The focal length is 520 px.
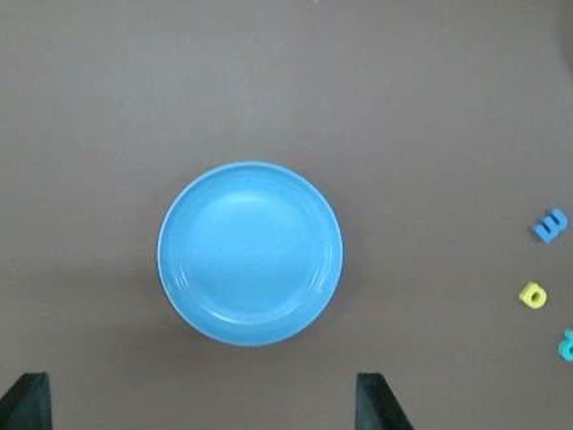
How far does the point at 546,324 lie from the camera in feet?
2.097

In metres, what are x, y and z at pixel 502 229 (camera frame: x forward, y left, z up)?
(0.620, -0.246, -0.016)

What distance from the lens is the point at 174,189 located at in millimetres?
563

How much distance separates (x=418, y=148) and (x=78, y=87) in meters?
0.382

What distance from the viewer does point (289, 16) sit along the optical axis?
1.841 ft

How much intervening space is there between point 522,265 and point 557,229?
56 millimetres

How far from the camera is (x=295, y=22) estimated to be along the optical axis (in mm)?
563

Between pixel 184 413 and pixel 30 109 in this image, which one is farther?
pixel 184 413

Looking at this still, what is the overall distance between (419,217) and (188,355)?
0.998 feet

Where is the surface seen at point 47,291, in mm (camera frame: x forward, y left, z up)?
(555, 264, -85)

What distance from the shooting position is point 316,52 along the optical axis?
22.42 inches

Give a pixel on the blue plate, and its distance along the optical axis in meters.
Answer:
[251,252], 0.577 meters

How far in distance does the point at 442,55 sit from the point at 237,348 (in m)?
0.402

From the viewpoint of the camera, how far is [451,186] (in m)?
0.606

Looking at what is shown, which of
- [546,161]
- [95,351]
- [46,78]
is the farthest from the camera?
[546,161]

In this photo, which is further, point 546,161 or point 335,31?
point 546,161

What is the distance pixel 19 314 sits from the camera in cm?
55.3

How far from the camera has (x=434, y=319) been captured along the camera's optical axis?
619mm
